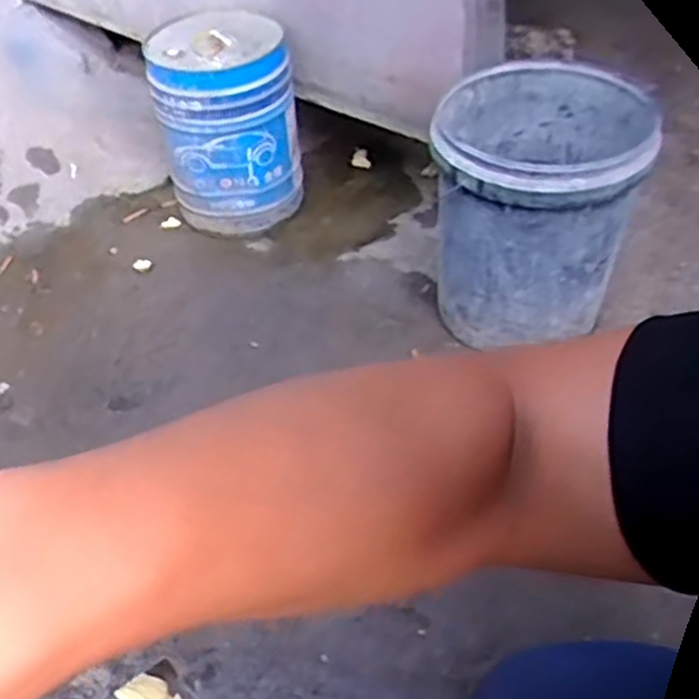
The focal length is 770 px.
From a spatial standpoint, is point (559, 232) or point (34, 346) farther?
point (34, 346)

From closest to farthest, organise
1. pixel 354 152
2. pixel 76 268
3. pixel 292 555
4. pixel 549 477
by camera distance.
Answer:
pixel 292 555 < pixel 549 477 < pixel 76 268 < pixel 354 152

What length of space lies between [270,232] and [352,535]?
1.406 metres

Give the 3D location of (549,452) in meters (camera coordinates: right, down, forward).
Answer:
(0.073, 0.038, 0.282)

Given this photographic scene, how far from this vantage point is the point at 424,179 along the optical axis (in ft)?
5.706

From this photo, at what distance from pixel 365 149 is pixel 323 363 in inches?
23.82

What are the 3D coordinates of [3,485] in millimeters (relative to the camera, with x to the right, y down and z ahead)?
(-88, 34, 190)

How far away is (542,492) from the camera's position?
27.9cm

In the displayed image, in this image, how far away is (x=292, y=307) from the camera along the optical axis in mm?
1360

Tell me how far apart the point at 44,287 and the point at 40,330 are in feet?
0.395

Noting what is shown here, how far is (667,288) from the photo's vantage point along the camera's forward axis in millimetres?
1347

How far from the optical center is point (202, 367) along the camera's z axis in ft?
4.261

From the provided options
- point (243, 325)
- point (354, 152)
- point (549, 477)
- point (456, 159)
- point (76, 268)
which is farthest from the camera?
point (354, 152)

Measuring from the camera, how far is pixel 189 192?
1.532 metres

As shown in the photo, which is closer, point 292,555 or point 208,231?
point 292,555

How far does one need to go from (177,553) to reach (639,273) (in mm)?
1327

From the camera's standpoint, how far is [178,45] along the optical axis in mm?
1439

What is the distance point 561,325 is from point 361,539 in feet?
3.501

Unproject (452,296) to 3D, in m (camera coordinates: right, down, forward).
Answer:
(0.169, -0.087, 1.273)

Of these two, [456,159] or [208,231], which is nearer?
[456,159]

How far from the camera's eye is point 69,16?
2.078 m

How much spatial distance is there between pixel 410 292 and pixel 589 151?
38.6 cm

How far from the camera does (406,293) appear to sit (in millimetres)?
1427
